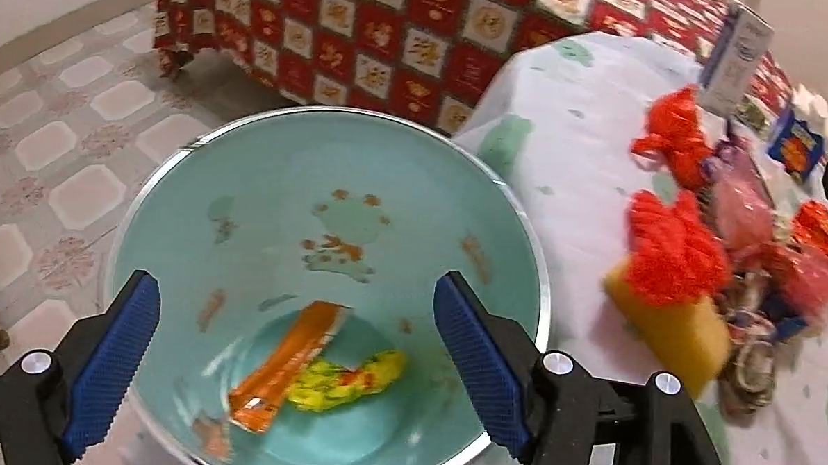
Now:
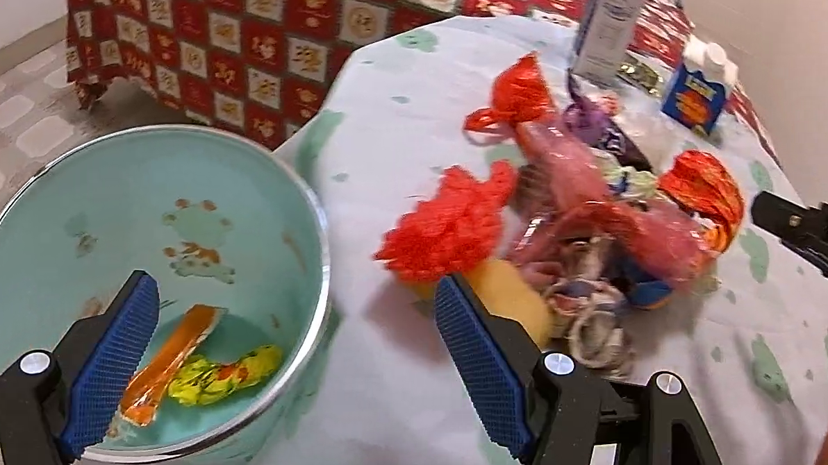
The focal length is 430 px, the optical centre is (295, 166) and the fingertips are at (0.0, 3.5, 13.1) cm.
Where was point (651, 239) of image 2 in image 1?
[803, 280]
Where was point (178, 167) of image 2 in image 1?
[346, 156]
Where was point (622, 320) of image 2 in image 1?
[772, 350]
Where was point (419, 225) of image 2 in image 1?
[668, 252]
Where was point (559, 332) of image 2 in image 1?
[729, 358]
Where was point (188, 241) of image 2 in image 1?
[332, 235]
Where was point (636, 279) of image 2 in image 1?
[779, 314]
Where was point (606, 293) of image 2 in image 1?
[762, 325]
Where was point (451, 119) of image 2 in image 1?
[619, 140]
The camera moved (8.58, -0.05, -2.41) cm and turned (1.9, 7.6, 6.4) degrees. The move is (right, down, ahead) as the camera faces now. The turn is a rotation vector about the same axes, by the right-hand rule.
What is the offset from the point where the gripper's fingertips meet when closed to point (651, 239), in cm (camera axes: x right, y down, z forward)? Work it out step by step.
In image 1: (803, 280)
Lens distortion: too large to triangulate
Estimated depth ≈ 14.2 cm
Right of the camera ≈ 16.1 cm
Down from the camera ≈ 3.3 cm
Offset = (right, down, depth) − fingertips = (16.1, 3.3, 14.2) − (0.0, 3.5, 13.1) = (16.1, -0.2, 1.1) cm
Between the fingers? no
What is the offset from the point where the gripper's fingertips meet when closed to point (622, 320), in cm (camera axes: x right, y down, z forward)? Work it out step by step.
In image 1: (772, 350)
Lens distortion: too large to triangulate
Estimated depth ≈ 14.3 cm
Right of the camera ≈ 14.7 cm
Down from the camera ≈ 7.0 cm
Offset = (right, down, depth) − fingertips = (14.7, 7.0, 14.3) − (0.0, 3.5, 13.1) = (14.7, 3.5, 1.2) cm
Between the fingers? no
